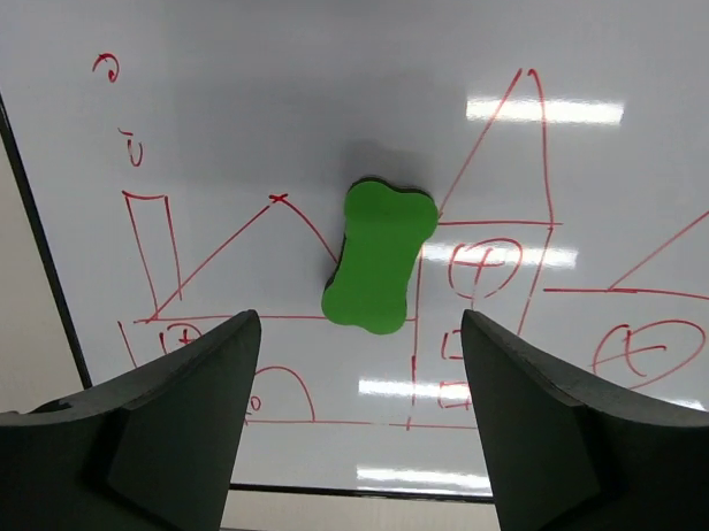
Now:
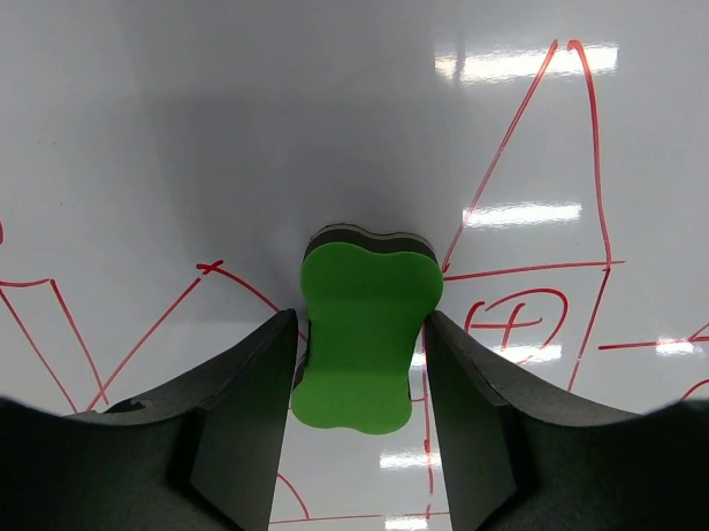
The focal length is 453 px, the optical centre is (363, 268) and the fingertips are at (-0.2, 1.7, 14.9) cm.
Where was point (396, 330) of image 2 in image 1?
[403, 251]
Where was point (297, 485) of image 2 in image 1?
[309, 386]
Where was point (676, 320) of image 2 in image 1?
[598, 273]
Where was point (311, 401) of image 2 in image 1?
[336, 302]
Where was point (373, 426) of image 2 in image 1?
[376, 327]
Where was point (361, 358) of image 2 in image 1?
[375, 268]
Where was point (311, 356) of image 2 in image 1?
[341, 265]
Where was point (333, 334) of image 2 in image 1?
[360, 248]
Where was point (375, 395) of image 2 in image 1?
[380, 299]
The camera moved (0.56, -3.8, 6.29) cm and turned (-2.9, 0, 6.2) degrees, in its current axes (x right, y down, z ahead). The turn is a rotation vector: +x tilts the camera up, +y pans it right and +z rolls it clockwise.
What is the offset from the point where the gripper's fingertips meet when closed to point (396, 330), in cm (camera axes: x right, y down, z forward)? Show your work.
Match in image 1: (403, 251)
Lens distortion: small
Corrected for the turn = (403, 251) rotated by (2.9, 0, -6.2) degrees = (400, 224)
Shift in y = 224 - 330 = -106 px
Pixels from centre = 224 - 268 = -44 px
Depth = (focal length * move down - pixels from centre * move ahead) / shift = (453 * (-3.8) - (-44) * 6.29) / (-106) = (-1721.4 - (-276.76)) / (-106) = -1444.64 / (-106) = 13.6 cm
Right of the camera = (x - centre x) * depth / focal length = (396 - 363) * 13.6 / 453 = 1.0 cm
Down from the camera = (y - centre y) * depth / focal length = (330 - 268) * 13.6 / 453 = 1.9 cm
Offset = (right, down, depth) - fingertips = (1.0, 1.9, 13.6) - (-0.2, 1.7, 14.9) = (1.2, 0.2, -1.3) cm
Between the fingers? yes
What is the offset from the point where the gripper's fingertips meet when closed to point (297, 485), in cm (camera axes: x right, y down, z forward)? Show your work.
Match in image 1: (309, 386)
Lens distortion: small
Corrected for the turn = (309, 386) rotated by (2.9, 0, -6.2) degrees = (321, 367)
Shift in y = 367 - 485 = -118 px
Pixels from centre = 367 - 268 = 99 px
Depth = (focal length * move down - pixels from centre * move ahead) / shift = (453 * (-3.8) - 99 * 6.29) / (-118) = (-1721.4 - 622.71) / (-118) = -2344.11 / (-118) = 19.9 cm
Right of the camera = (x - centre x) * depth / focal length = (297 - 363) * 19.9 / 453 = -2.9 cm
Down from the camera = (y - centre y) * depth / focal length = (485 - 268) * 19.9 / 453 = 9.5 cm
Offset = (right, down, depth) - fingertips = (-2.9, 9.5, 19.9) - (-0.2, 1.7, 14.9) = (-2.7, 7.8, 5.0) cm
Between the fingers? no
